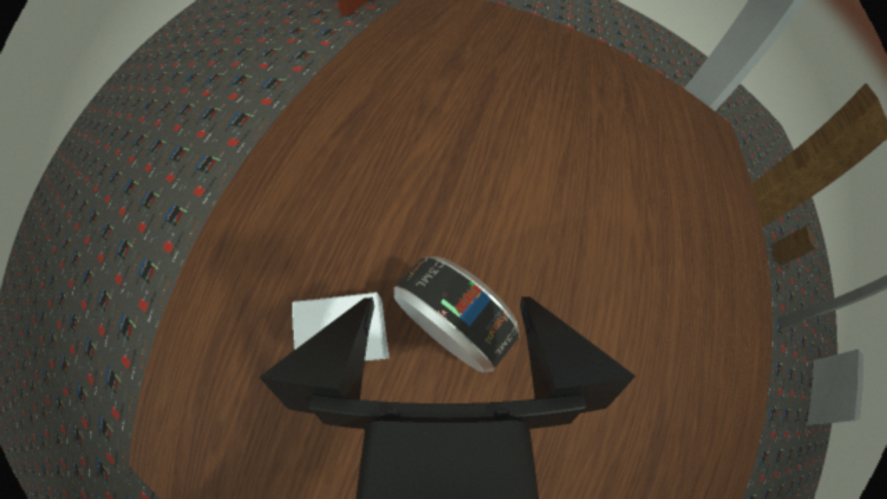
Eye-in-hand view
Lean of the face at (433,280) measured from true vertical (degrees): 58
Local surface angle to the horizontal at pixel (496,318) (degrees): 27
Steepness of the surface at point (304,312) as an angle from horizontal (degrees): 0
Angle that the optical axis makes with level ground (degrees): 69
